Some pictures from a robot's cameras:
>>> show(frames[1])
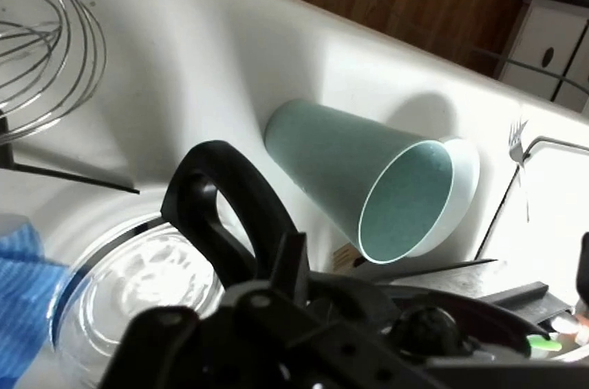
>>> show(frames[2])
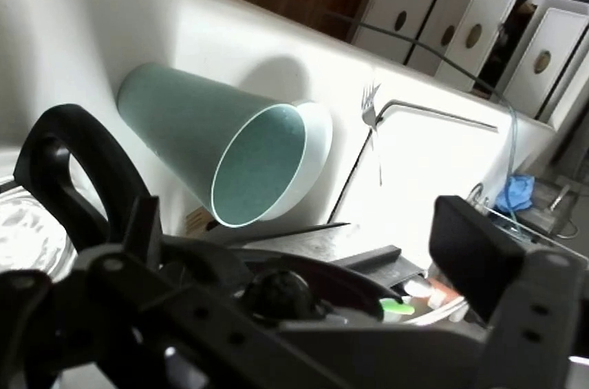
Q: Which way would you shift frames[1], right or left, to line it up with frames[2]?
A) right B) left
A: B) left
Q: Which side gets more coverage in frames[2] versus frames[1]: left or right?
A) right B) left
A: A) right
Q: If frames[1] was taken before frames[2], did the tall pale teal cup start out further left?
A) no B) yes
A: A) no
